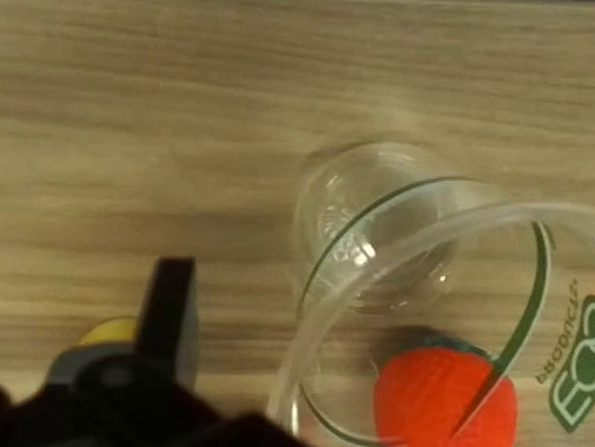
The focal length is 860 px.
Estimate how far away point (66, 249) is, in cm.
26.1
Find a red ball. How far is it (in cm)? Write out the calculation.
Location: (434, 375)
Opposite edges: (375, 414), (516, 410)
Span in pixels = √((516 - 375)² + (414 - 410)²) = 141 px
Physical span ≈ 4.2 cm
Distance = focal length × physical span / span in pixels = 860 × 4.2 / 141 = 25.6 cm
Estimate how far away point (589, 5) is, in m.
0.257
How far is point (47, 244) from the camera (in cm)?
26.0
